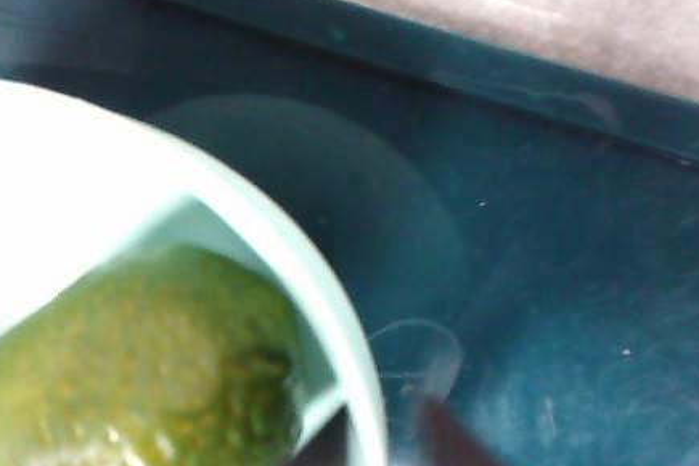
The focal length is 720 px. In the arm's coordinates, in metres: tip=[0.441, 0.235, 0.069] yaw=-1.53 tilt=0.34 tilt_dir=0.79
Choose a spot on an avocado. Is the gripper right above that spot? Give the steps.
Avocado: at (102, 458)
Where the gripper would land: (391, 421)
Offset right in the picture ≈ -0.038 m
Offset up in the picture ≈ 0.000 m
Picture right, in the arm's axes = (cos(yaw), sin(yaw)) = (cos(-1.53), sin(-1.53)) = (0.041, -0.999)
Picture up, in the arm's axes = (-sin(yaw), cos(yaw)) = (0.999, 0.041)
Move = offset right × picture right + offset up × picture up = -0.038 × (0.041, -0.999) + 0.000 × (0.999, 0.041) = (-0.002, 0.038) m
New position = tip + move = (0.441, 0.235) + (-0.002, 0.038) = (0.439, 0.273) m
Distance to move = √((-0.002)² + 0.038²) = 0.038 m
Lined up (within 0.02 m)? 0.038 ≥ 0.02, so no
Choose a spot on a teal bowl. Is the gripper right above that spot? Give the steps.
Teal bowl: at (4, 185)
Where the gripper would land: (391, 421)
Offset right in the picture ≈ -0.076 m
Offset up in the picture ≈ 0.038 m
Picture right, in the arm's axes = (cos(yaw), sin(yaw)) = (cos(-1.53), sin(-1.53)) = (0.041, -0.999)
Picture up, in the arm's axes = (-sin(yaw), cos(yaw)) = (0.999, 0.041)
Move = offset right × picture right + offset up × picture up = -0.076 × (0.041, -0.999) + 0.038 × (0.999, 0.041) = (0.035, 0.077) m
New position = tip + move = (0.441, 0.235) + (0.035, 0.077) = (0.476, 0.312) m
Distance to move = √(0.035² + 0.077²) = 0.085 m
Lined up (within 0.02 m)? 0.085 ≥ 0.02, so no
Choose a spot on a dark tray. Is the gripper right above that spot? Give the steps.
Dark tray: at (632, 346)
Where the gripper would land: (391, 421)
Offset right in the picture ≈ 0.040 m
Offset up in the picture ≈ 0.008 m
Picture right, in the arm's axes = (cos(yaw), sin(yaw)) = (cos(-1.53), sin(-1.53)) = (0.041, -0.999)
Picture up, in the arm's axes = (-sin(yaw), cos(yaw)) = (0.999, 0.041)
Move = offset right × picture right + offset up × picture up = 0.040 × (0.041, -0.999) + 0.008 × (0.999, 0.041) = (0.010, -0.040) m
New position = tip + move = (0.441, 0.235) + (0.010, -0.040) = (0.451, 0.195) m
Distance to move = √(0.010² + (-0.040)²) = 0.041 m
Lined up (within 0.02 m)? 0.041 ≥ 0.02, so no
